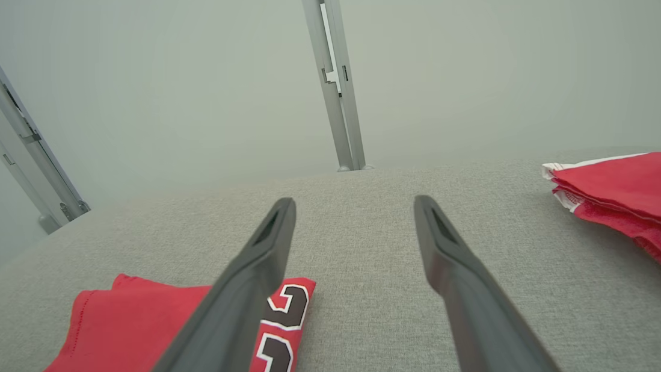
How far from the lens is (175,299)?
24.0 cm

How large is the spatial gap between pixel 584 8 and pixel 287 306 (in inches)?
30.18

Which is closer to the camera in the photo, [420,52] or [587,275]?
[587,275]

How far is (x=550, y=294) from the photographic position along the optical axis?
0.706ft

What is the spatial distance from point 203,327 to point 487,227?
0.293 metres

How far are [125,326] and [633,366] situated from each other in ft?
1.163

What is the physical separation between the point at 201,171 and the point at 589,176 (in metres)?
0.938

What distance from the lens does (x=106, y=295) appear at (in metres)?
0.266

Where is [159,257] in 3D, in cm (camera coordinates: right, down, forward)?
(-21.0, 8.8, 37.3)

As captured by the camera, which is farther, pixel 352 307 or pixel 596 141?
pixel 596 141

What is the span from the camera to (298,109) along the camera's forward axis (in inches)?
30.85

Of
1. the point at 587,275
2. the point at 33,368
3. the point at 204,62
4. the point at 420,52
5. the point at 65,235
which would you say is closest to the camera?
the point at 587,275

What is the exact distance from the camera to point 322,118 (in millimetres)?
784

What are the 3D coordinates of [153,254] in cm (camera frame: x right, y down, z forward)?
(-22.3, 8.7, 38.2)

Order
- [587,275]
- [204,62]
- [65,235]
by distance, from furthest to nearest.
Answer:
[204,62]
[65,235]
[587,275]

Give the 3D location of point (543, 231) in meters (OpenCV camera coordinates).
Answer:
(0.203, 0.043, 0.271)

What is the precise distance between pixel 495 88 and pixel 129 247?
0.753m

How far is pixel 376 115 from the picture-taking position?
737 mm

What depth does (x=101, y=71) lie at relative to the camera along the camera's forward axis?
2.772ft

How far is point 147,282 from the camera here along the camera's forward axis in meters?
0.293

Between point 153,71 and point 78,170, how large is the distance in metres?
0.529

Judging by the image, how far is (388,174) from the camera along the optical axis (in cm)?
45.6

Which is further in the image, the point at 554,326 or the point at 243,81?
the point at 243,81
